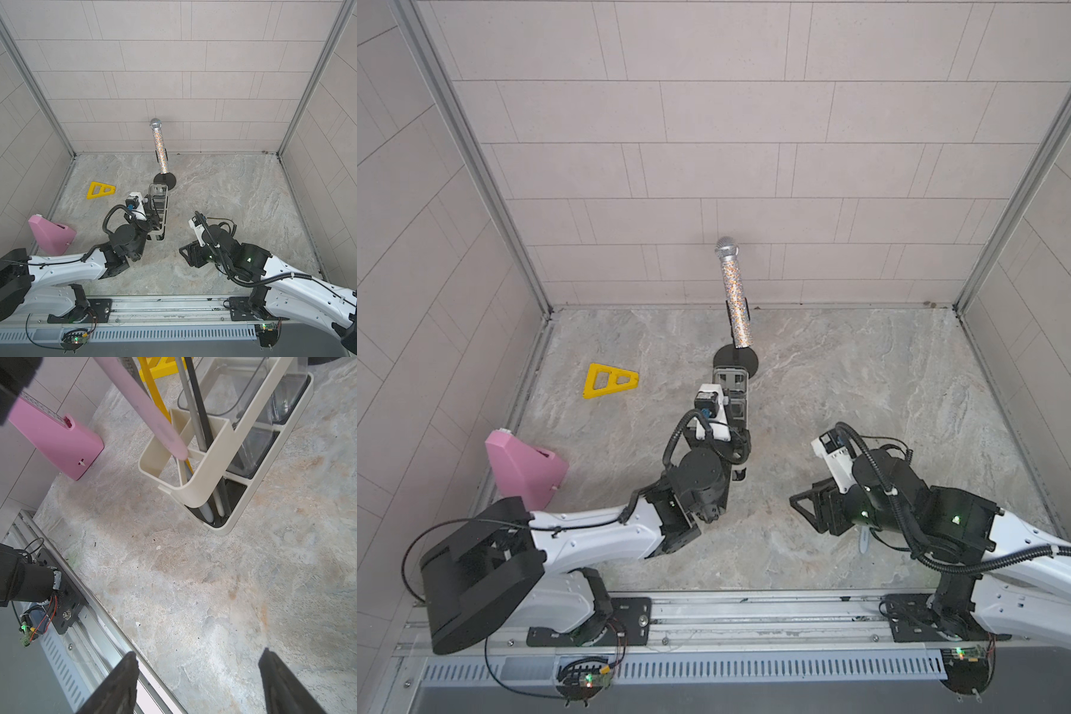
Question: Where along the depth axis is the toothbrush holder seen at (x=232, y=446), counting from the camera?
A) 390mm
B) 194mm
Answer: B) 194mm

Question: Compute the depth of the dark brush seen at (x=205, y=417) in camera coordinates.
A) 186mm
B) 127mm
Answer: A) 186mm

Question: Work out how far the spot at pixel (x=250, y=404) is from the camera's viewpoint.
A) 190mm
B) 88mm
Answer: A) 190mm

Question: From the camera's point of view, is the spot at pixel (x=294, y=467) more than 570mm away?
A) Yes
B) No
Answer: B) No

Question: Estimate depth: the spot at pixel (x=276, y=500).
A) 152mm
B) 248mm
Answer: B) 248mm

